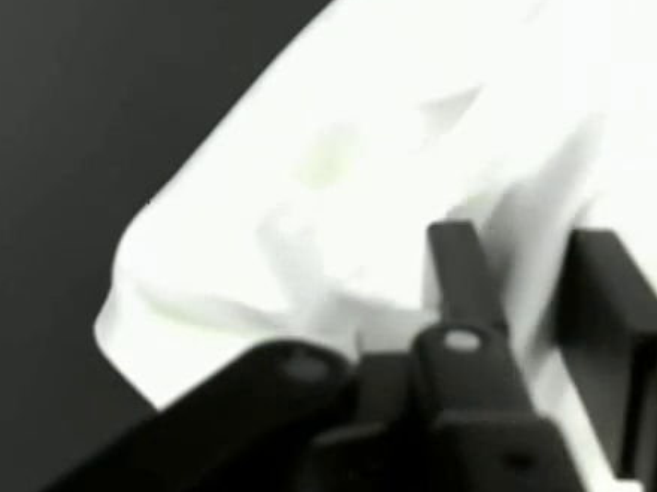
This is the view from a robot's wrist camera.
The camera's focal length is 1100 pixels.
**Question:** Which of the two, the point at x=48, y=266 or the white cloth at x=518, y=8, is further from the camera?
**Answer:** Measured from the camera, the farther of the point at x=48, y=266 and the white cloth at x=518, y=8 is the point at x=48, y=266.

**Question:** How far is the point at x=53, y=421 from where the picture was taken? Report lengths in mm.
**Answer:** The estimated depth of the point at x=53, y=421 from the camera is 227 mm.

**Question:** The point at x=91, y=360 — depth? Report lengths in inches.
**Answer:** The range from the camera to the point at x=91, y=360 is 8.7 in.

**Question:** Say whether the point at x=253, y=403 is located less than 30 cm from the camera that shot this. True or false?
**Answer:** True.

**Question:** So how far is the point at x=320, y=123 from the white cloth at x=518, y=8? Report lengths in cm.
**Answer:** Measured point to point, the point at x=320, y=123 and the white cloth at x=518, y=8 are 3.7 cm apart.

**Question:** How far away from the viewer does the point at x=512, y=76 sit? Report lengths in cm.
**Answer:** The point at x=512, y=76 appears at a camera distance of 17.0 cm.

